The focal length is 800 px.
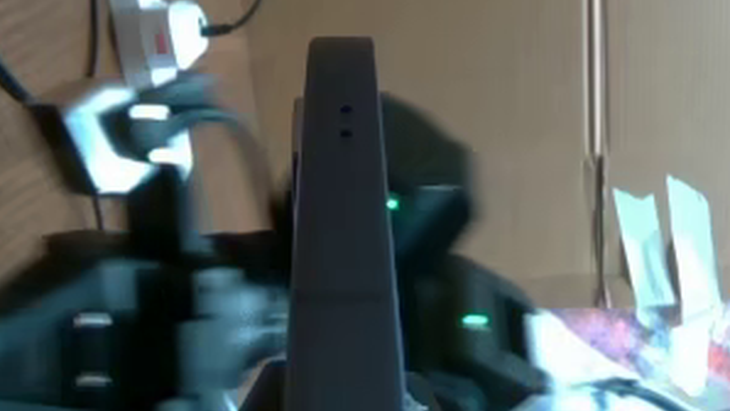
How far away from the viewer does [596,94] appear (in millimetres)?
1015

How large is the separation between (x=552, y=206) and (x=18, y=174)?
30.14 inches

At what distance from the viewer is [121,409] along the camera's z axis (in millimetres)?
292

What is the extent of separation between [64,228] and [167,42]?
16.2 cm

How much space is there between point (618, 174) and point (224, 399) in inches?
33.69

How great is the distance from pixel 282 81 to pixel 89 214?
0.52m

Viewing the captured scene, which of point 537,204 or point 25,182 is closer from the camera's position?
point 25,182

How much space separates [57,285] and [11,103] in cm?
21.4

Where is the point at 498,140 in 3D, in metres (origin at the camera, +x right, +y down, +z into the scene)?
(0.175, -0.087, 1.046)

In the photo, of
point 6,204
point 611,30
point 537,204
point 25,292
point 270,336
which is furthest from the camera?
point 537,204

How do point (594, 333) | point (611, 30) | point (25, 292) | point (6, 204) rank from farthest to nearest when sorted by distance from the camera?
point (594, 333), point (611, 30), point (6, 204), point (25, 292)

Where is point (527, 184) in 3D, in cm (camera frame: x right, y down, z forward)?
(21.7, -3.0, 106.7)

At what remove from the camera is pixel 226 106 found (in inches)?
35.54

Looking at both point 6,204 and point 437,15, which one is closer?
point 6,204

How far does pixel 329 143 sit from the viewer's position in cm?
10.0

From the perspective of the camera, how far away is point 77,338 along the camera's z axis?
0.945 feet

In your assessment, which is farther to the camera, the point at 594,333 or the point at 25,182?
the point at 594,333

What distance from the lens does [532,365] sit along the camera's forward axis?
387mm

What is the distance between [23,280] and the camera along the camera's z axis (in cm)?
29.2

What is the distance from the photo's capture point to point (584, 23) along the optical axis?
0.98 meters

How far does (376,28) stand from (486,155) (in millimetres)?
223

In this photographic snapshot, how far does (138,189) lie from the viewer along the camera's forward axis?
1.009 feet

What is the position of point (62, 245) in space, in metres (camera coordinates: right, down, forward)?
(-0.121, 0.016, 0.319)
